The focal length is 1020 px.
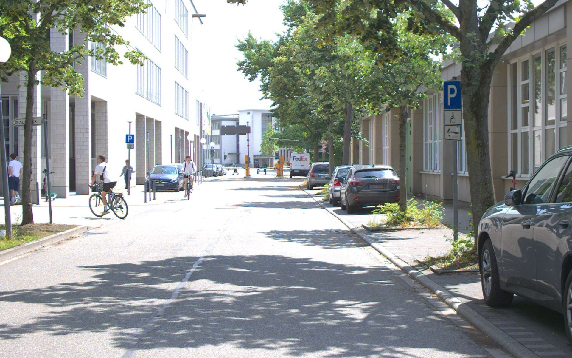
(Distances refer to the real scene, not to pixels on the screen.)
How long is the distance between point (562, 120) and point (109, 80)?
3193 cm

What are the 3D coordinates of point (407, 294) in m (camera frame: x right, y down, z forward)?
(1.48, 1.41, 12.16)

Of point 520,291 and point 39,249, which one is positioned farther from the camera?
point 39,249

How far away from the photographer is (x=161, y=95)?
7387cm

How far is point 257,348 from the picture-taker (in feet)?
27.9

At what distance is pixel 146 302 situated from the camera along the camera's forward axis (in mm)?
11484

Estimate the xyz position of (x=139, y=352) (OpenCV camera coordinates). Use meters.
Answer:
(-1.21, 1.46, 8.49)

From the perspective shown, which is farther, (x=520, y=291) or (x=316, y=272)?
(x=316, y=272)

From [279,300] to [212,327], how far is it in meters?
2.12

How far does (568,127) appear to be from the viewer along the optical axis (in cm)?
2284

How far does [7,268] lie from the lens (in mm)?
15560

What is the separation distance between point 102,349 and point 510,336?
11.7 feet

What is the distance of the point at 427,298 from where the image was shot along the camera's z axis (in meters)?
11.8

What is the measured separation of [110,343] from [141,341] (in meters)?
0.26

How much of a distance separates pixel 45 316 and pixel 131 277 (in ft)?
11.6

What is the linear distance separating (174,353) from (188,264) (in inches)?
291

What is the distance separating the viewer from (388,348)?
8641mm

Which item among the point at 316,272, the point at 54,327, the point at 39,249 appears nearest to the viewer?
the point at 54,327

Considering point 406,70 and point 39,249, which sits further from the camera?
point 406,70

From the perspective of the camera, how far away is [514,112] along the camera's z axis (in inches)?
1085

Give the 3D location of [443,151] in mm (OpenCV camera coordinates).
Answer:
(6299, -940, 40439)

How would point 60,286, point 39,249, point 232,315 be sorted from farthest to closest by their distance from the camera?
point 39,249 → point 60,286 → point 232,315

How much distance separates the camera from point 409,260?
16.2 meters
